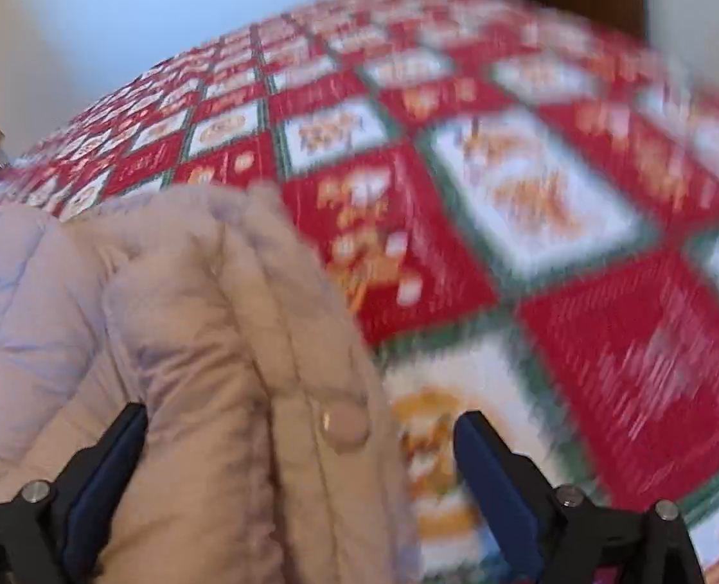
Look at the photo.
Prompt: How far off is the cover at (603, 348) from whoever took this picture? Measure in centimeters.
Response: 12.3 cm

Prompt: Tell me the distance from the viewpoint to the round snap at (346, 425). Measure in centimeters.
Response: 10.9 cm

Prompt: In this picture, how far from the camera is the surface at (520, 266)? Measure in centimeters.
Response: 15.6 cm

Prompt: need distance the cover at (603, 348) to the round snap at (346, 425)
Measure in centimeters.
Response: 9.6 cm

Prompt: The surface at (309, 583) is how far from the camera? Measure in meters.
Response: 0.082 m

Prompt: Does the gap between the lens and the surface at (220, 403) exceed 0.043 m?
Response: yes

